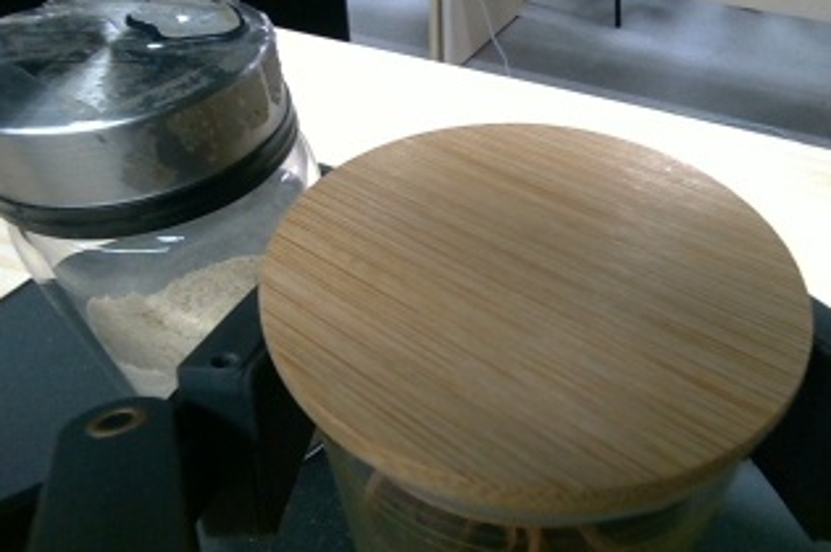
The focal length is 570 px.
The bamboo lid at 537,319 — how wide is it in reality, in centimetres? 5.7
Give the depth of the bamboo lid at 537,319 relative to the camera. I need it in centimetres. 5.9
